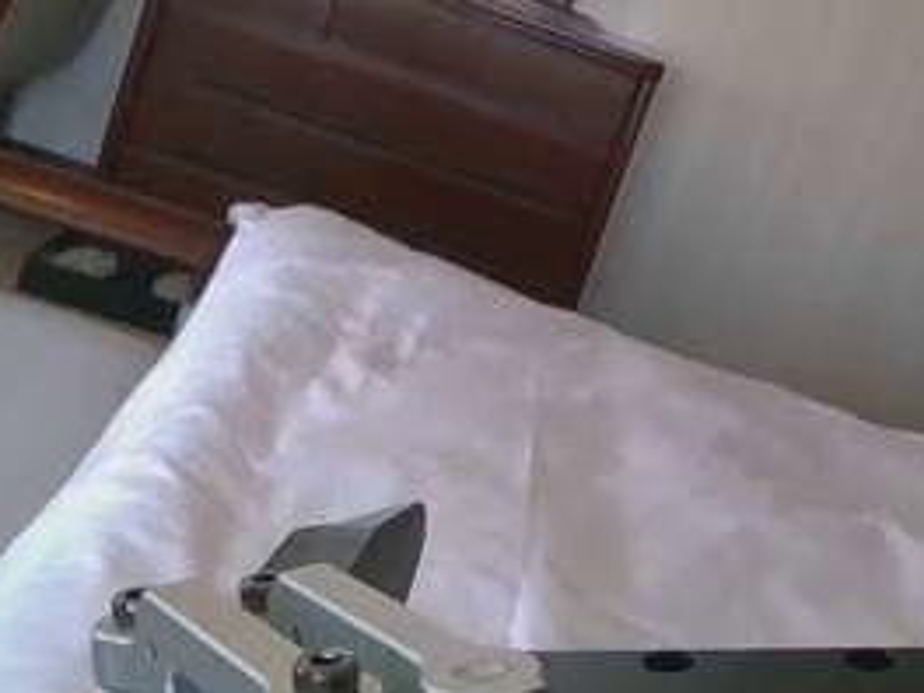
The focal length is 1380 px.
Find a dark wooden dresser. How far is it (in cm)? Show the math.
Position in the image: (316, 64)
Opposite edges: (140, 30), (620, 173)
Size in the image = √((620 − 140)² + (173 − 30)²) = 501 px
Real size ≈ 113.5 cm
Depth = focal length × real size / size in the image = 1380 × 113.5 / 501 = 312.6 cm
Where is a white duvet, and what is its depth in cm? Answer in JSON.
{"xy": [628, 495], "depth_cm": 124.8}
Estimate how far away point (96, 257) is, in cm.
303.0
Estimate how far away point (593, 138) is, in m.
3.263
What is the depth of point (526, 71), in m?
3.216
